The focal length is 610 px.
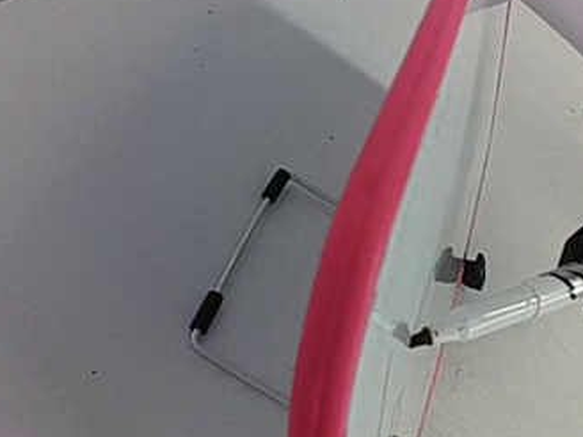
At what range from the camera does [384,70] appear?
0.558 m

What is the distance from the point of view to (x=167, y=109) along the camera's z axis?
0.438 meters

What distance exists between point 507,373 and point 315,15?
374 millimetres

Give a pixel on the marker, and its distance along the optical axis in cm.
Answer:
(511, 309), 13.6 cm

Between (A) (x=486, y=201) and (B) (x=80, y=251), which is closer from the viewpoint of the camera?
(B) (x=80, y=251)

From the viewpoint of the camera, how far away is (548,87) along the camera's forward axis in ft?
2.172

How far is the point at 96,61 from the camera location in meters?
0.438

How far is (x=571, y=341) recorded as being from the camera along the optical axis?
45.5cm

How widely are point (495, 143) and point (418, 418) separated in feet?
0.989

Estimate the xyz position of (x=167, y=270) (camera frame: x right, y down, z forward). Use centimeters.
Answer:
(-7.6, 3.3, 36.9)

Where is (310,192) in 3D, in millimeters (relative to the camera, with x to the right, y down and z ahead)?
(14, -19, 444)

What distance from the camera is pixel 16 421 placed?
11.32 inches

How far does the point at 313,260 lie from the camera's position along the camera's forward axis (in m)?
0.411

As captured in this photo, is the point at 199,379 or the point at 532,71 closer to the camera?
the point at 199,379

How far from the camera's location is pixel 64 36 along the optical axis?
1.445 feet

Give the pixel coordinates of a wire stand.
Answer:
[208, 313]

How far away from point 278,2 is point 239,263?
11.49 inches

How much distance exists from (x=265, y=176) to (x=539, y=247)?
25.1 centimetres
